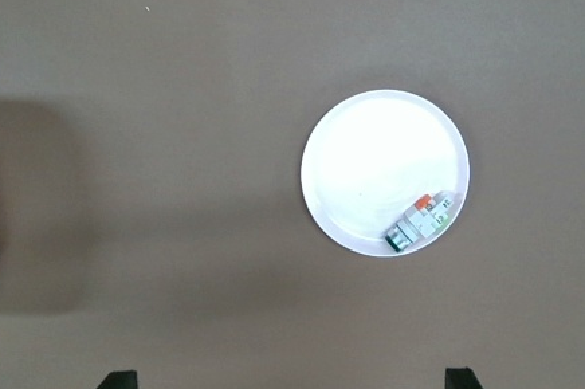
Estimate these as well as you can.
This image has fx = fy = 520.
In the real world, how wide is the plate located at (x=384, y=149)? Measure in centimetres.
approximately 18.5 cm

